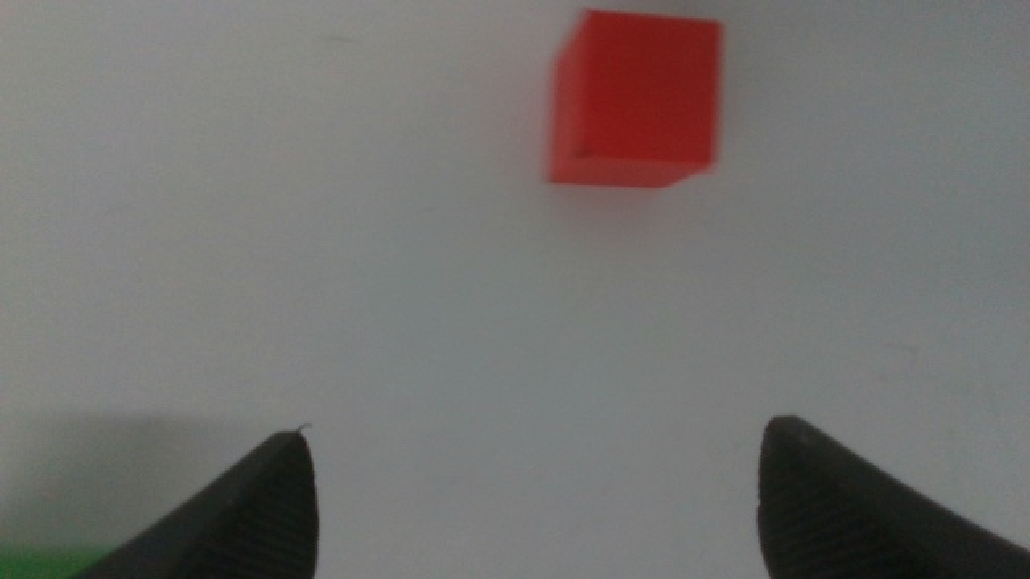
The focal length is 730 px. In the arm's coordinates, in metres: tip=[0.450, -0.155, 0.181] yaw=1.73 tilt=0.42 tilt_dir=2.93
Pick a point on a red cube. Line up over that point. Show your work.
Red cube: pixel (634, 134)
Spot straight below the gripper: (464, 373)
Error right in the picture ≈ 0.053 m
Error up in the picture ≈ 0.080 m
Picture right, in the arm's axes = (cos(yaw), sin(yaw)) = (cos(1.73), sin(1.73)) = (-0.159, 0.987)
Picture up, in the arm's axes = (-sin(yaw), cos(yaw)) = (-0.987, -0.159)
Move = error right × picture right + error up × picture up = 0.053 × (-0.159, 0.987) + 0.080 × (-0.987, -0.159) = (-0.087, 0.040) m
Goal = tip + move = (0.450, -0.155) + (-0.087, 0.040) = (0.363, -0.115) m
Length of the move = √((-0.087)² + 0.040²) = 0.096 m
Already lined up (within 0.02 m)? 0.096 ≥ 0.02, so no
